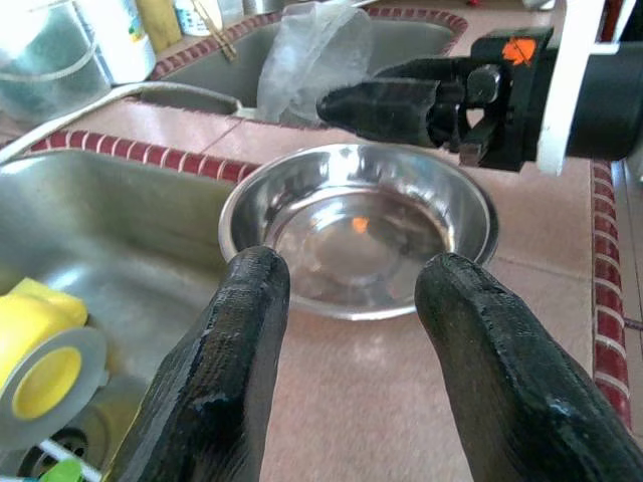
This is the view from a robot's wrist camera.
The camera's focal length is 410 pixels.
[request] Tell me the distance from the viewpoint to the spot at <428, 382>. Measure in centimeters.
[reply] 17.0cm.
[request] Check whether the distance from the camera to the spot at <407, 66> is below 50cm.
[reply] Yes.
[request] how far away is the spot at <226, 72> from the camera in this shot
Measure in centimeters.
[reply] 60.0cm.
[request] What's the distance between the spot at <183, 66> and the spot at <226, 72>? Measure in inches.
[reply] 3.5in.
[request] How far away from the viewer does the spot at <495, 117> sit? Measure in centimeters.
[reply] 17.5cm.
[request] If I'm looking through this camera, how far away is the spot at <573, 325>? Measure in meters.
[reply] 0.185m.
